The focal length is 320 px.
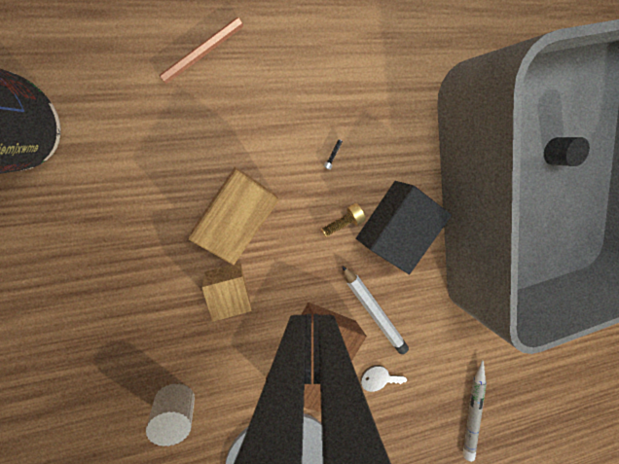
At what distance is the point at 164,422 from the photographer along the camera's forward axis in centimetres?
22.5

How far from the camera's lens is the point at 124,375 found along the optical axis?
9.37 inches

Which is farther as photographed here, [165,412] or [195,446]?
[195,446]

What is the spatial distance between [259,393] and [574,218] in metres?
0.323

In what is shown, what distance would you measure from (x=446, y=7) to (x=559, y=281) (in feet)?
0.853

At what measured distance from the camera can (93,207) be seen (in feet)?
0.666

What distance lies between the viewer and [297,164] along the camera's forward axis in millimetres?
226

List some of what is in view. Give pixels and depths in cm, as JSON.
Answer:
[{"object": "block", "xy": [234, 216], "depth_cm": 19.8}, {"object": "bolt", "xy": [345, 219], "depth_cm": 23.5}, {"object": "cube", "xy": [226, 292], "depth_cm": 21.1}, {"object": "pencil", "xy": [375, 311], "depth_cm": 26.4}, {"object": "cap", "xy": [170, 415], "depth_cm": 22.5}]

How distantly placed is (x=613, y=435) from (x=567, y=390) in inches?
5.42

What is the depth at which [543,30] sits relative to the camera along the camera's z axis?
0.243 meters

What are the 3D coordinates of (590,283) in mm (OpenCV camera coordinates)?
(255, 47, 293)

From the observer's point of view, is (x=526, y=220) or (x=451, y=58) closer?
(x=451, y=58)

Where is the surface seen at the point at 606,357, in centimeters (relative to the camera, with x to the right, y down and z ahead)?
(34.2, 14.4, 37.1)

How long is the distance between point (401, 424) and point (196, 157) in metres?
0.311

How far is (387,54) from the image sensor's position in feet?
0.723

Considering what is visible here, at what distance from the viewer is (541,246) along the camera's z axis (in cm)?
29.7

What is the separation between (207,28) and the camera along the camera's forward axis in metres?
0.191

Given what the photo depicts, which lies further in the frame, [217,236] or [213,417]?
[213,417]
